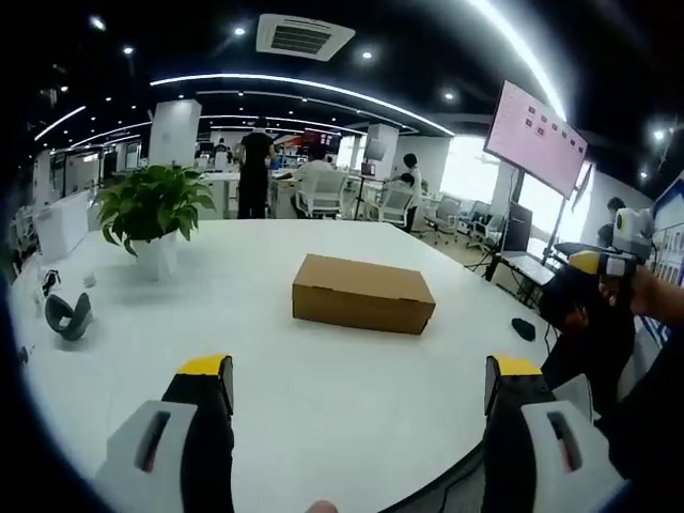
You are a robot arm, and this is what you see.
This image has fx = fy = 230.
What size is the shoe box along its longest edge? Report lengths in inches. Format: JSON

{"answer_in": 11}

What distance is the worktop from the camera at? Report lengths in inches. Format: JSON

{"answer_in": 11}

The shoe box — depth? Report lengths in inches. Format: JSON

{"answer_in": 17}

